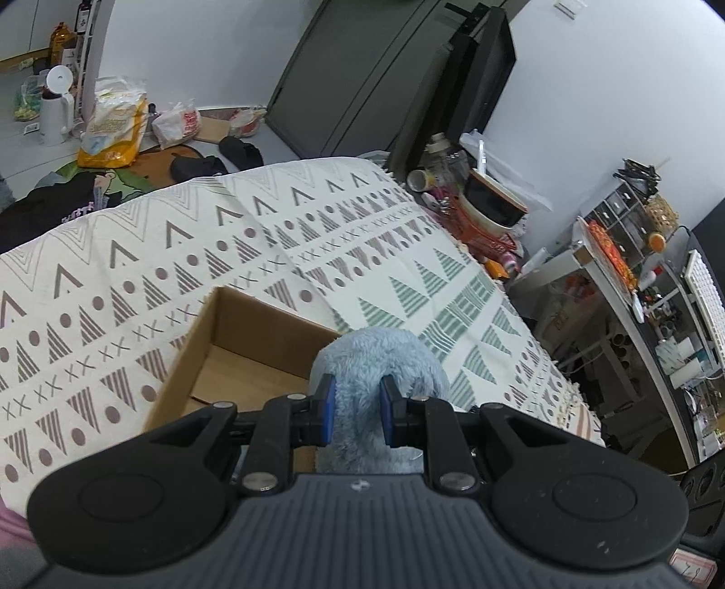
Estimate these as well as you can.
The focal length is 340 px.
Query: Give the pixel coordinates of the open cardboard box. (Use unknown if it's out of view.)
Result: (236, 358)
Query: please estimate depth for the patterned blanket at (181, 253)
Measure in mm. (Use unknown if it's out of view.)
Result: approximately 378 mm
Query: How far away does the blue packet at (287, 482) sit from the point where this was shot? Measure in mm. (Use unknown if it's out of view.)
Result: unknown
